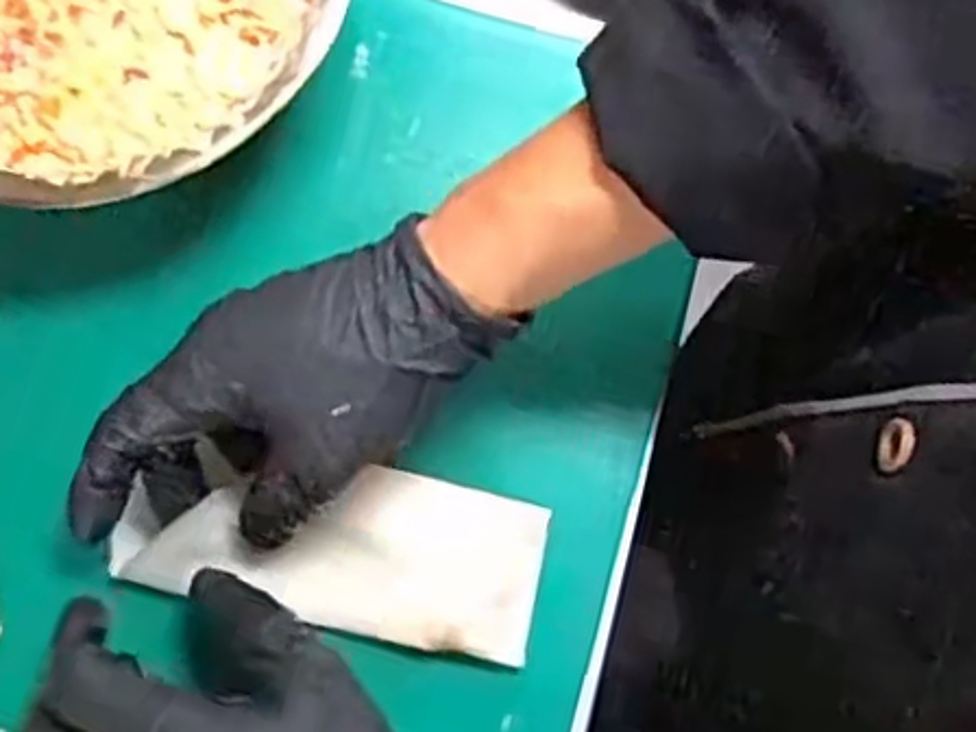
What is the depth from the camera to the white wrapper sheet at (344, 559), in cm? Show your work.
Edges: (128, 498), (538, 593)
Actual size across the line of sight ≈ 15.0 cm
Size in the image = √((538 − 128)² + (593 − 498)²) = 421 px
Focal length ≈ 1240 px
Distance from the camera = focal length × actual size / size in the image = 1240 × 15.0 / 421 = 44.2 cm
